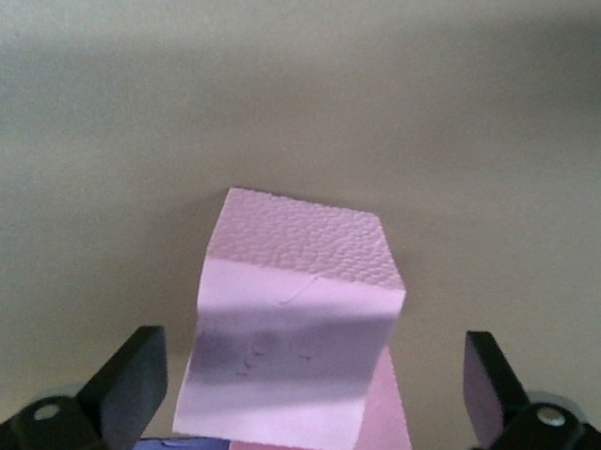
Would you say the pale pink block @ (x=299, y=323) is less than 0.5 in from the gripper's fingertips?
Nope

